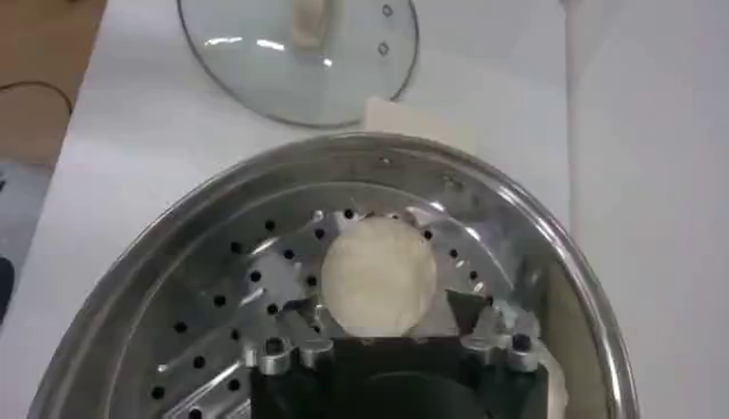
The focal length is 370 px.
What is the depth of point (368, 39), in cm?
46.2
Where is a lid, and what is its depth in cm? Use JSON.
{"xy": [299, 55], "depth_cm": 43.0}
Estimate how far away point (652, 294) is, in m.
0.407
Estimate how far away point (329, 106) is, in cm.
43.0
